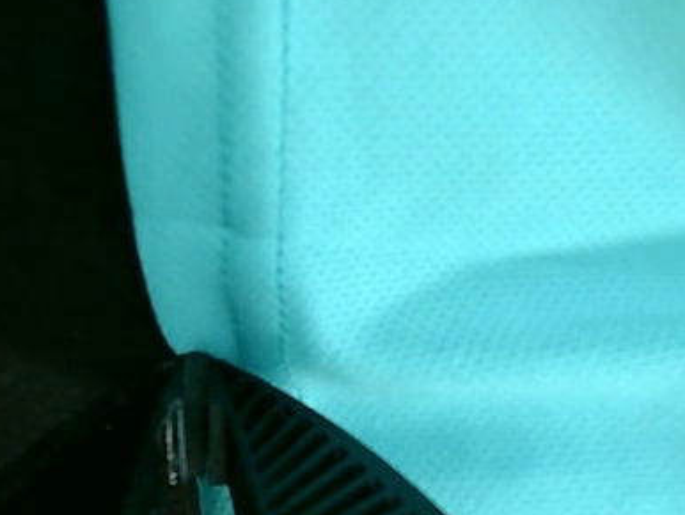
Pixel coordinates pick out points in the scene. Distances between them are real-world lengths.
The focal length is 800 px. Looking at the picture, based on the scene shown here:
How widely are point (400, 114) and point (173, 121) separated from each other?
1.47 inches

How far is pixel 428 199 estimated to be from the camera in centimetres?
13.9

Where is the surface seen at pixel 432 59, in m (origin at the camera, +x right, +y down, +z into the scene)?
(0.015, -0.032, 0.133)

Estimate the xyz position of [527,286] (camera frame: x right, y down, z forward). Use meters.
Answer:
(0.033, 0.005, 0.147)

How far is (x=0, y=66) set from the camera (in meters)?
0.122

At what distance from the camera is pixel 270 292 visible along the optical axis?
0.135m

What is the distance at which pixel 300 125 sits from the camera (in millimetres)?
130

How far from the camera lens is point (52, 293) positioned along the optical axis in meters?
0.132

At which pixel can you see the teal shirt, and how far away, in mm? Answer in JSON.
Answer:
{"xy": [522, 203], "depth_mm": 144}

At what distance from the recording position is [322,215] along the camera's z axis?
0.443 ft

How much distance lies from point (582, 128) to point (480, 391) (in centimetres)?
4.9

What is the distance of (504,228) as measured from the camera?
0.473 feet

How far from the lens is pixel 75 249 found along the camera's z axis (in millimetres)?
130

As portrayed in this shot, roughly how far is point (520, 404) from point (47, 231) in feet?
0.290

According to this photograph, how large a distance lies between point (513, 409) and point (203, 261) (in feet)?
0.204
